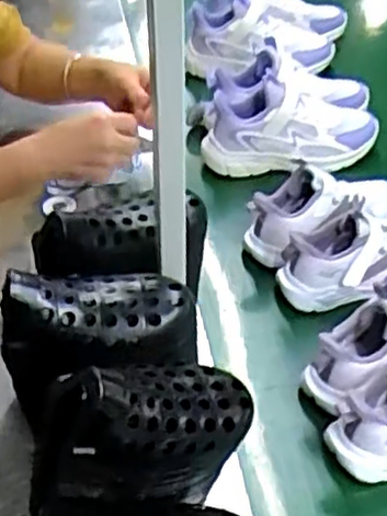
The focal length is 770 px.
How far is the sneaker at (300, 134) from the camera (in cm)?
107.9
